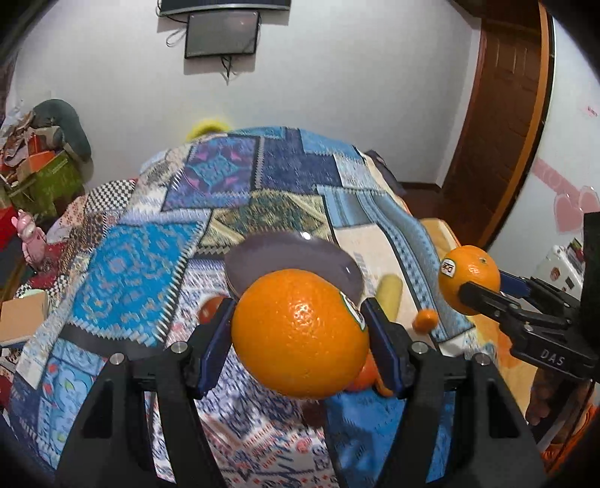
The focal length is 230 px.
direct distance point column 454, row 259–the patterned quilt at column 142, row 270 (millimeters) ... 387
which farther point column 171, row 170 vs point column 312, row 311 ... point column 171, row 170
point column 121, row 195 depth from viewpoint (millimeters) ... 652
